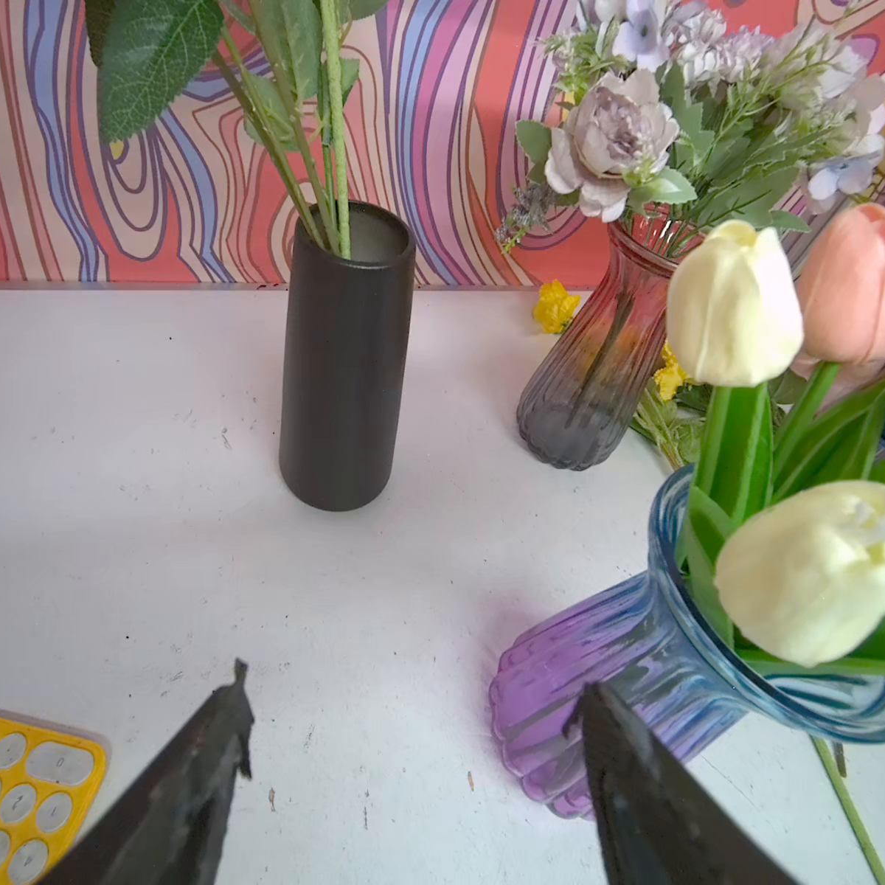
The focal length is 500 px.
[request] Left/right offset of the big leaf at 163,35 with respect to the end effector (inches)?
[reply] Left by 3.1 inches
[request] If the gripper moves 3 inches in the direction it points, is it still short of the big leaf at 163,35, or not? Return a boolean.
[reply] True
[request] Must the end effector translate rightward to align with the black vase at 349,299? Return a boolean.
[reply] False
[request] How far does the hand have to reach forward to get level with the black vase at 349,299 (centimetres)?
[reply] 21.5 centimetres
